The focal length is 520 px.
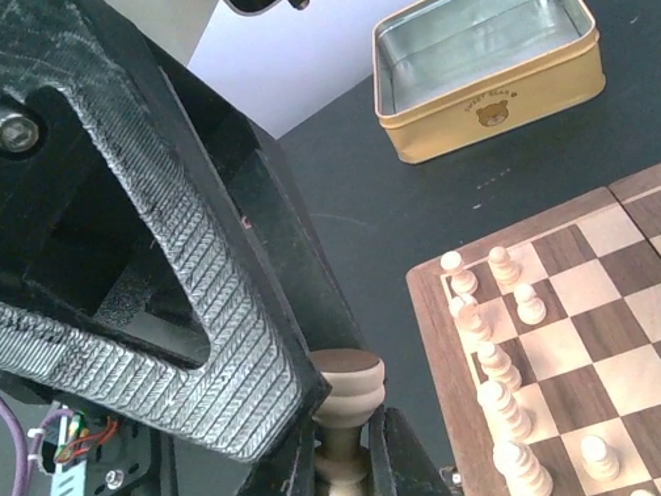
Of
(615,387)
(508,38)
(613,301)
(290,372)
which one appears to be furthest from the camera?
(508,38)

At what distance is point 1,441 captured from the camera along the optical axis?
0.528m

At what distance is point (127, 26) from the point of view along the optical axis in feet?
0.283

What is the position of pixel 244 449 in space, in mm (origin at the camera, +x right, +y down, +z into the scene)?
(-12, 28, 71)

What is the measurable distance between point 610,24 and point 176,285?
495mm

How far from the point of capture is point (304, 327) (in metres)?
0.105

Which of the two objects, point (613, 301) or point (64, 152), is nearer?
point (64, 152)

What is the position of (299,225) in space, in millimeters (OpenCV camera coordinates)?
(-7, -5, 113)

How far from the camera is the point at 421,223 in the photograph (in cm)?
42.6

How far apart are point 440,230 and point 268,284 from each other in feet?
1.151

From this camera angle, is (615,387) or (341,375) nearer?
(341,375)

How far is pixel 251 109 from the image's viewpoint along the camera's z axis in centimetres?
67.8

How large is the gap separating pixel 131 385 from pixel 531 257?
11.72 inches

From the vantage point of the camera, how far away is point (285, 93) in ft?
2.224

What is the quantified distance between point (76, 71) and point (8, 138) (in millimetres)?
16

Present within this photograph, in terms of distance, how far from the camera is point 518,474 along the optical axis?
21.8 centimetres

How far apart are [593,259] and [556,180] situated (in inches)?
3.92

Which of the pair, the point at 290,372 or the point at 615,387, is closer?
the point at 290,372

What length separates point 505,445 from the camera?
8.44 inches

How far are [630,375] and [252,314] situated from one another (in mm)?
252

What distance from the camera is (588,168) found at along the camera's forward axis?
37.8 cm

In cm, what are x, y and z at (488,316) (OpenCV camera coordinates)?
(9.7, 4.3, 31.6)

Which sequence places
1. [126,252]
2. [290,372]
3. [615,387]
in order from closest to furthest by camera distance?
[290,372] → [126,252] → [615,387]
